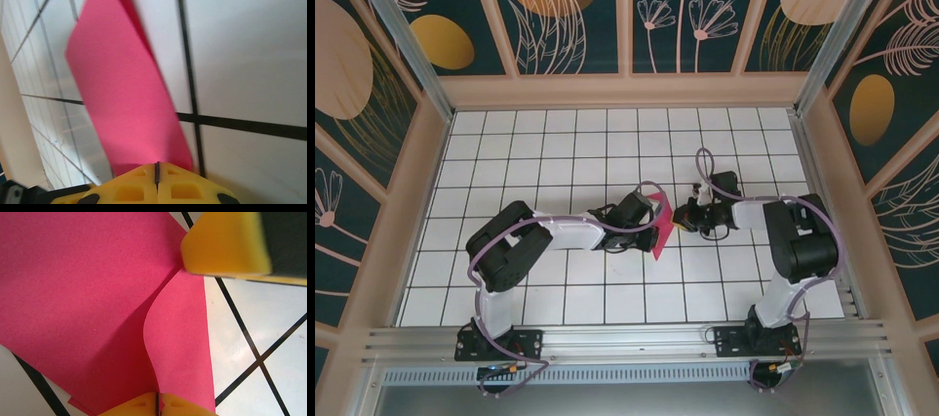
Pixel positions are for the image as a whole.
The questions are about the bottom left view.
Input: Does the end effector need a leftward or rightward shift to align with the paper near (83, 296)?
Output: left
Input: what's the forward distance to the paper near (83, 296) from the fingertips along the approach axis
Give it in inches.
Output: 0.6 in
